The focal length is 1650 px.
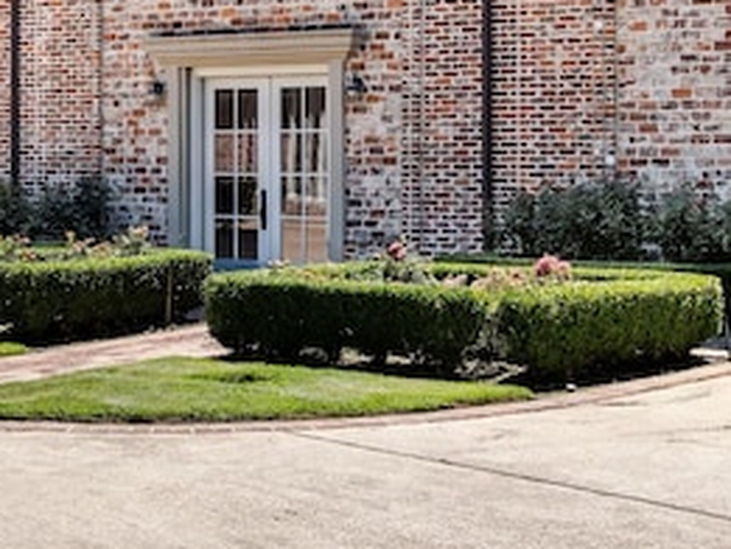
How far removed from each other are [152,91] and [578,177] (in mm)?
5632

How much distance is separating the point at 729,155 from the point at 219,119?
634 cm

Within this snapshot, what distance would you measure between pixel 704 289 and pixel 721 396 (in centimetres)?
180

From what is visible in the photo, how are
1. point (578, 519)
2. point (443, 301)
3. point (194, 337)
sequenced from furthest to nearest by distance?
point (194, 337), point (443, 301), point (578, 519)

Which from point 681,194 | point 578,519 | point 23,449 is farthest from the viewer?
point 681,194

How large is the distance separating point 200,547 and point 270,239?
12.8 m

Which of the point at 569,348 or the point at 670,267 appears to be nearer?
the point at 569,348

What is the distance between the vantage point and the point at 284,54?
760 inches

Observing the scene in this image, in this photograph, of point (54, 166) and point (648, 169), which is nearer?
point (648, 169)

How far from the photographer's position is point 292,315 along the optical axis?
12.5m

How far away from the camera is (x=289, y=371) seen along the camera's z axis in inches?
466

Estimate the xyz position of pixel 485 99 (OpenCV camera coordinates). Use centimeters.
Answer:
(133, -193, 1825)

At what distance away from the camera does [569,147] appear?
58.8 feet

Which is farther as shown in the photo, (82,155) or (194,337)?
(82,155)

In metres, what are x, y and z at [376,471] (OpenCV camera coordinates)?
(0.05, 1.01, 8.62)

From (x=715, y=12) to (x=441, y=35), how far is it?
3.04 meters

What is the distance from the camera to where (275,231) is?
1970cm

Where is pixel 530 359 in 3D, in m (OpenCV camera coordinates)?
(1.15, 0.59, 11.73)

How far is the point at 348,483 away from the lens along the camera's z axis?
8.34 metres

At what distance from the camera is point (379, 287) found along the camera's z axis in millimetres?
12212

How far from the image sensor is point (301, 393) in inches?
426

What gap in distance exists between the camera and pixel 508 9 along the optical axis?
18128mm

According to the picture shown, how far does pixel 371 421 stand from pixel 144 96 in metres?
11.1
